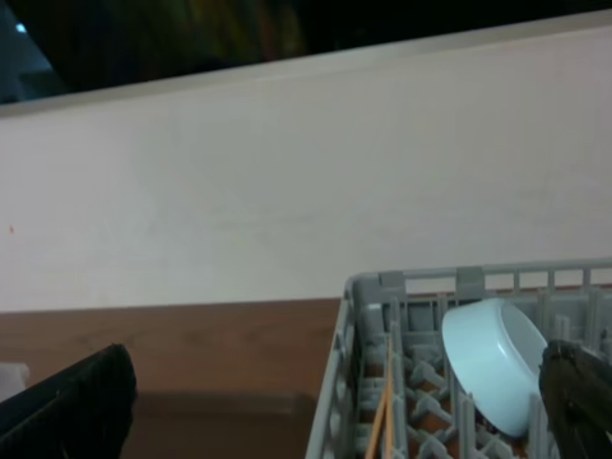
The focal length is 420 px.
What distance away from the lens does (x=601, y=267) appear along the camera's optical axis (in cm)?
45.6

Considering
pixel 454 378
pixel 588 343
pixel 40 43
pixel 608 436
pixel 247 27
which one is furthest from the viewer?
pixel 40 43

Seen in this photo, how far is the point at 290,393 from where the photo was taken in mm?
470

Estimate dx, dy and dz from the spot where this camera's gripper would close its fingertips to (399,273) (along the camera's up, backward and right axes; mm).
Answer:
(-21, -419, 113)

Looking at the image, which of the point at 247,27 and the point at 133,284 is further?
the point at 133,284

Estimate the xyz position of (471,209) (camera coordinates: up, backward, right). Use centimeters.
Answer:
(2.9, -59.6, 24.4)

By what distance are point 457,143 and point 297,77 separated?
24.7 centimetres

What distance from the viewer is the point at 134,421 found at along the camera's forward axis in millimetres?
476

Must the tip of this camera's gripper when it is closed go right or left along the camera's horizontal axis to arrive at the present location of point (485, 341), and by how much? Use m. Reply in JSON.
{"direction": "right", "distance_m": 0.143}

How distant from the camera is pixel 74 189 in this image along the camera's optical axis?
724 mm

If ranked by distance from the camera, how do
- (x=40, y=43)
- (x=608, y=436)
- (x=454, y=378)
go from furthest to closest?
1. (x=40, y=43)
2. (x=454, y=378)
3. (x=608, y=436)

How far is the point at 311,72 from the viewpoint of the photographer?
58.9 centimetres

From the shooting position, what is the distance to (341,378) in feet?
1.247

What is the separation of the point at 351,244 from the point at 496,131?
0.266 meters

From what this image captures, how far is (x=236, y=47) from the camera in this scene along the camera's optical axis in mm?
642

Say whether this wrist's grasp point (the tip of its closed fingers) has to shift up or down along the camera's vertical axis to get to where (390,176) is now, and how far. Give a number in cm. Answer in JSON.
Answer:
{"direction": "up", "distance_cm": 11.3}

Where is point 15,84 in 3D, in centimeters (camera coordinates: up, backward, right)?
(25.2, -74.1, -50.4)

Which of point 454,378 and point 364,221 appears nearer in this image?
point 454,378

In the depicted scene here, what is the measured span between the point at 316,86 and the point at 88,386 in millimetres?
565

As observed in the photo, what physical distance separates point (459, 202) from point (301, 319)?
0.296 m

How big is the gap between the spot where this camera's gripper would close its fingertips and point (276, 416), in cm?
39.0

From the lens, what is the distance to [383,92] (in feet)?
1.892

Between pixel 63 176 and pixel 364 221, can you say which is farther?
pixel 63 176

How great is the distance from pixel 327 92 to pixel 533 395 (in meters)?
0.456

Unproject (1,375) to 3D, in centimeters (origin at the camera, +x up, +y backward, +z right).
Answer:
(-15.5, -45.3, -32.1)

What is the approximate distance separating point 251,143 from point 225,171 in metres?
0.064

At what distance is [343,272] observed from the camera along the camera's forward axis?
26.22 inches
